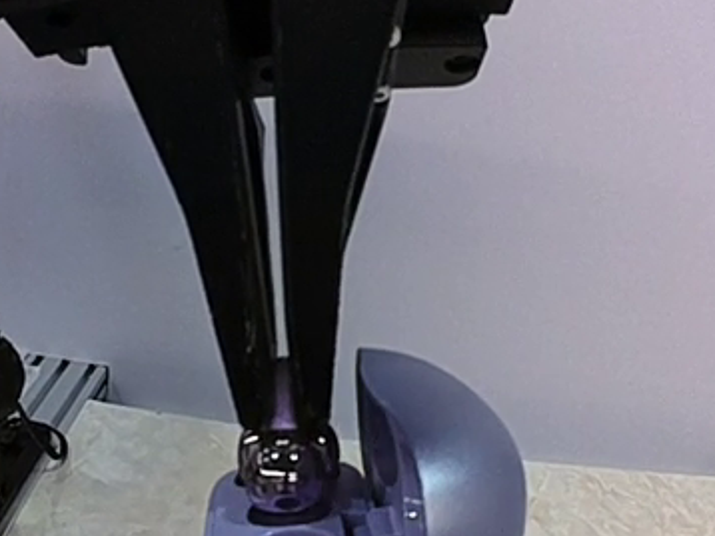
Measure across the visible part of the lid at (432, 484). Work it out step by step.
Actual span ≈ 2.2 cm
Endpoints: (378, 501), (520, 459)
Span in the image = √((520 - 378)² + (501 - 459)²) = 148 px
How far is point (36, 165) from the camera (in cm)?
59.1
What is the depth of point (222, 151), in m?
0.093
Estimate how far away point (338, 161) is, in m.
0.092
